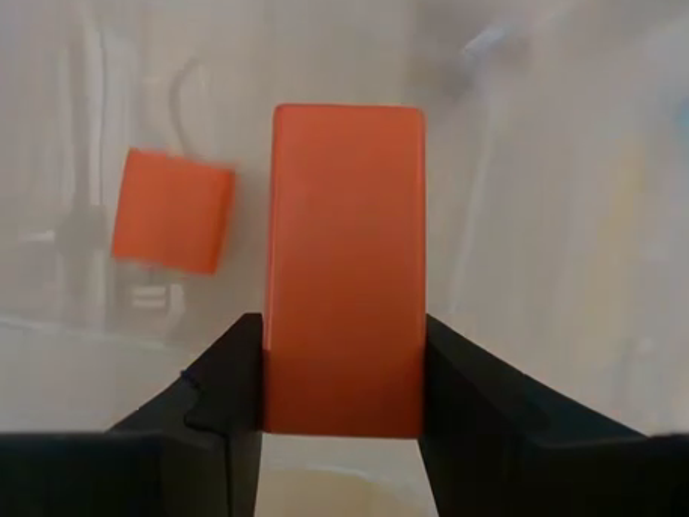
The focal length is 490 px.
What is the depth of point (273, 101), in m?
0.17
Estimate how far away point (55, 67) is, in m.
0.16
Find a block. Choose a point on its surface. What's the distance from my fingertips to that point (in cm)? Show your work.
Where the fingertips would meet: pixel (333, 336), depth ≈ 11.0 cm
Block: pixel (178, 189), depth ≈ 13.1 cm
Forward = object depth - fingertip depth = 13.1 - 11.0 = 2.1 cm
Right of the fingertips ≈ -4.0 cm
Down from the fingertips ≈ -3.6 cm
Total distance = sqrt(forward^2 + right^2 + down^2) = sqrt(2.1^2 + (-4.0)^2 + (-3.6)^2) = 5.8 cm
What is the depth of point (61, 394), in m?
0.16
